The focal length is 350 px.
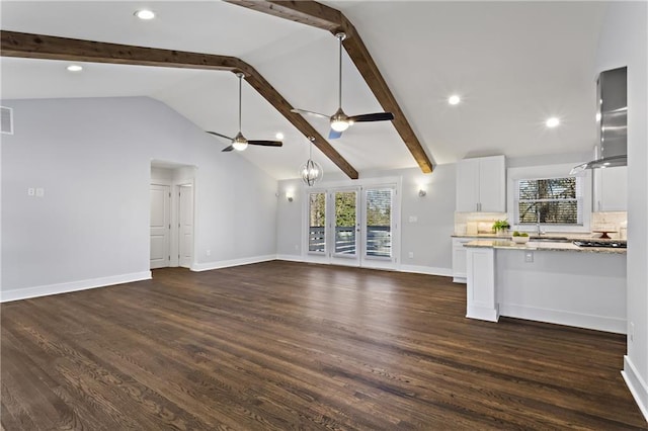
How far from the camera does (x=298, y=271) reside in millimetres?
7938

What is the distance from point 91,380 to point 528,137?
6.77 metres

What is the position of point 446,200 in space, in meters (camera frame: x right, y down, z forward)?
(2.64, -0.32, 7.49)

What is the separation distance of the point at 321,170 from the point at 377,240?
2273 millimetres

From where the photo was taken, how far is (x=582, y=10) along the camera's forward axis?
3590 millimetres

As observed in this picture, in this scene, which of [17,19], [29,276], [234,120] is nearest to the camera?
[17,19]

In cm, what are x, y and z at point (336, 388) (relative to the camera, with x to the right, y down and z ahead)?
(9, 126, 253)

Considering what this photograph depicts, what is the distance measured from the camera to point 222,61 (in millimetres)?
5199

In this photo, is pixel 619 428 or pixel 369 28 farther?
pixel 369 28

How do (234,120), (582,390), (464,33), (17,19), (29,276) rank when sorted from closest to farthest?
(582,390)
(17,19)
(464,33)
(29,276)
(234,120)

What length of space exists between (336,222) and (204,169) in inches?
140

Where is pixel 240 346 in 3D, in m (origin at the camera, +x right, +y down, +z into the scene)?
(-0.80, 1.26, 3.32)

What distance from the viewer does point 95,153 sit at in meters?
6.07

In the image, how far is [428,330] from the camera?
3.83 meters

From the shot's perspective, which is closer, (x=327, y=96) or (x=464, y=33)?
(x=464, y=33)

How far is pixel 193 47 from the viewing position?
181 inches

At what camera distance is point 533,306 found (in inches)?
165

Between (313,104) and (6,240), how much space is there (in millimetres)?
5192

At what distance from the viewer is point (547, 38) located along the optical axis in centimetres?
400

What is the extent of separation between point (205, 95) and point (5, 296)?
178 inches

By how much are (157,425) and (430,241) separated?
21.5 feet

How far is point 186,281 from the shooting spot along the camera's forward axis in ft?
21.9
